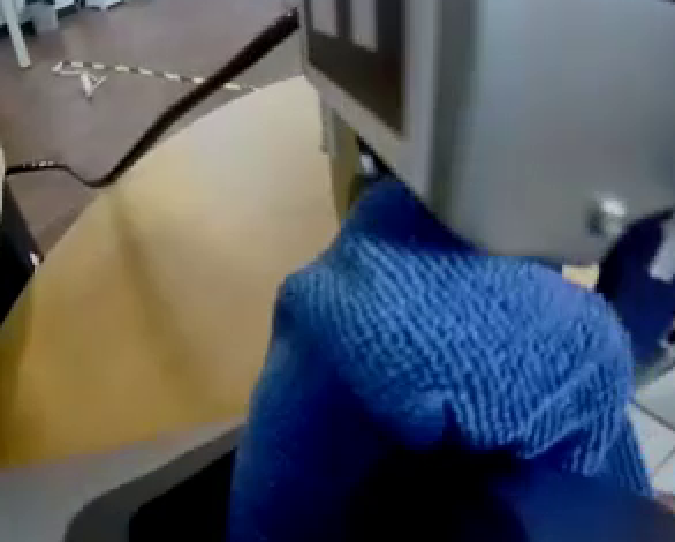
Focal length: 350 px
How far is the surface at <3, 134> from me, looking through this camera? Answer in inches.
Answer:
Roughly 45.1 inches.
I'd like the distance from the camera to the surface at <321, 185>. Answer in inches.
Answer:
Close to 9.1 inches.
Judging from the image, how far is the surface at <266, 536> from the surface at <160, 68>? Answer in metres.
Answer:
My estimate is 2.215 metres.
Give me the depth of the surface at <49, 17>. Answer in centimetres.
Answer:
I'd say 168.4 centimetres.
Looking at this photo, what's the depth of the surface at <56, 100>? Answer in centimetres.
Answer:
About 134.2 centimetres.
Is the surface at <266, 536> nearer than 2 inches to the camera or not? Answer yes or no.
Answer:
No
